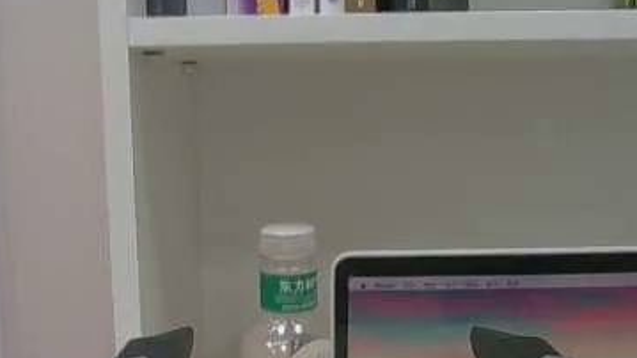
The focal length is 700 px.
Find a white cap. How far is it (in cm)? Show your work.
Pixel: (290, 241)
Endpoints: (259, 241), (314, 241)
Apparent span = 314 - 259 = 55 px
Actual span ~ 3.6 cm
Distance from the camera = focal length * actual span / apparent span = 700 * 3.6 / 55 = 45.8 cm
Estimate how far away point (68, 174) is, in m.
0.674
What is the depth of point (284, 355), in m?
0.457
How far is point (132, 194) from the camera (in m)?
0.432
